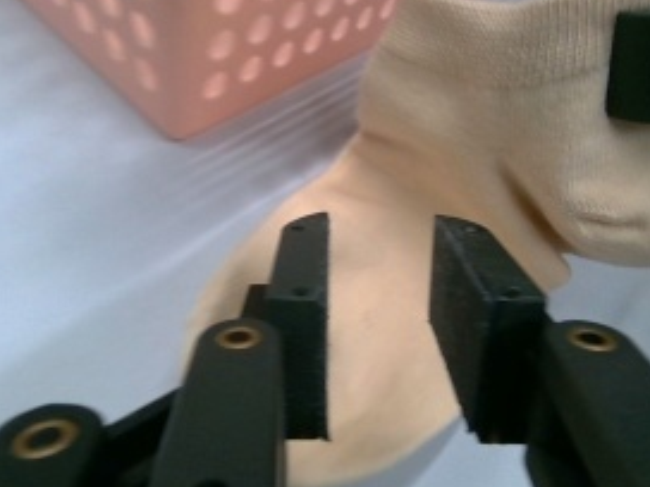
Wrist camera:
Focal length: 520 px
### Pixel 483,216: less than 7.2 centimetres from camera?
No.

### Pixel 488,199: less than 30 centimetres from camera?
Yes.

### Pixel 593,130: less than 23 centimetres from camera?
Yes.

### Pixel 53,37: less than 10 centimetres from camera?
No.

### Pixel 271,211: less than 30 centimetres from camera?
Yes.

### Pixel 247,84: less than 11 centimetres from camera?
No.

